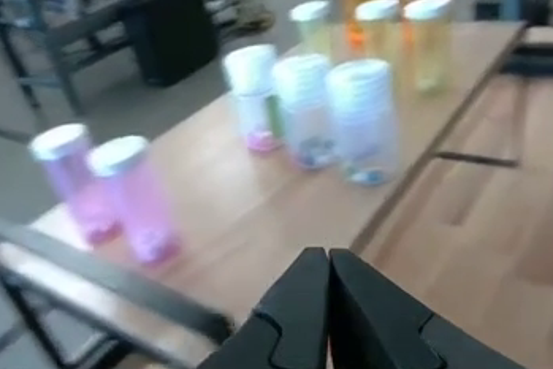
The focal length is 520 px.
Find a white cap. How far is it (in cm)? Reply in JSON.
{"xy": [382, 8], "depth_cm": 34.9}
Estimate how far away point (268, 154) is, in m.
0.331
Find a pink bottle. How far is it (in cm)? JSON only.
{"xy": [118, 159], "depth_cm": 23.1}
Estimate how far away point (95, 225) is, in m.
0.283
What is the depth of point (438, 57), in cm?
34.7
